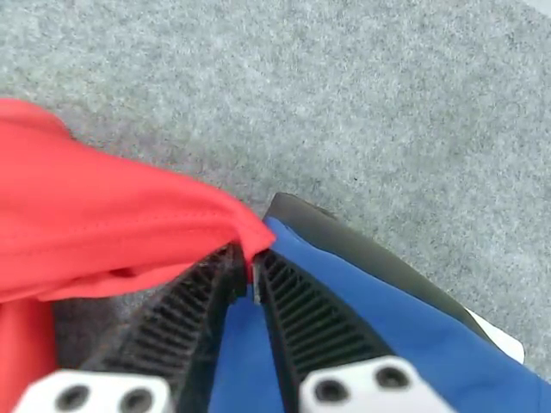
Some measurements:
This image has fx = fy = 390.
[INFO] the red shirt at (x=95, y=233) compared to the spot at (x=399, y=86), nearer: The red shirt at (x=95, y=233)
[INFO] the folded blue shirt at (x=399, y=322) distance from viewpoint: 161 mm
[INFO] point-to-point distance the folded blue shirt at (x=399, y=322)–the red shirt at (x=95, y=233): 123 mm
